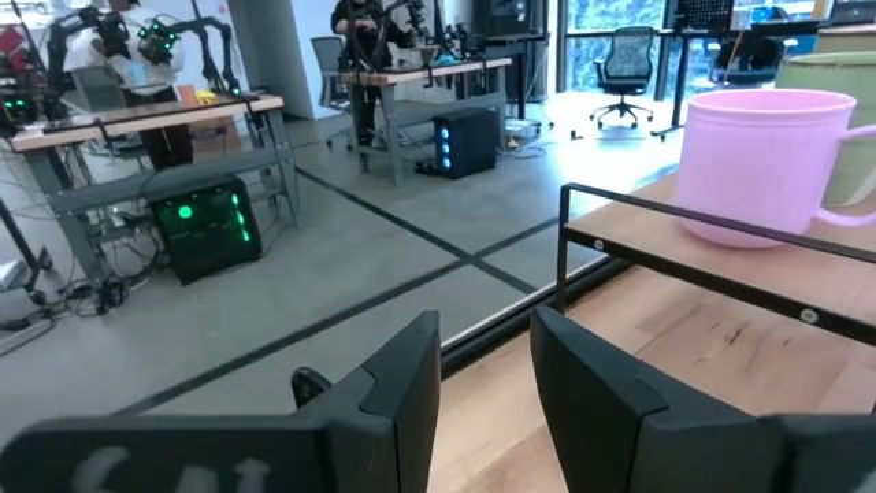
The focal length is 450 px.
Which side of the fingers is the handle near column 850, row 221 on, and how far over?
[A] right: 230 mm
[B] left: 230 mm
A
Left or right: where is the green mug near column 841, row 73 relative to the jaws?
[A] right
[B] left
A
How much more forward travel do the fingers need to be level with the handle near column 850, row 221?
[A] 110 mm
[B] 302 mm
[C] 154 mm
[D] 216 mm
C
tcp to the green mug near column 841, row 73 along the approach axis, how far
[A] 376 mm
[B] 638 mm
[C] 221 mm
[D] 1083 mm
C
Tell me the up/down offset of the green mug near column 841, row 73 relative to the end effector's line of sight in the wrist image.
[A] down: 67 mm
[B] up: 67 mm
B
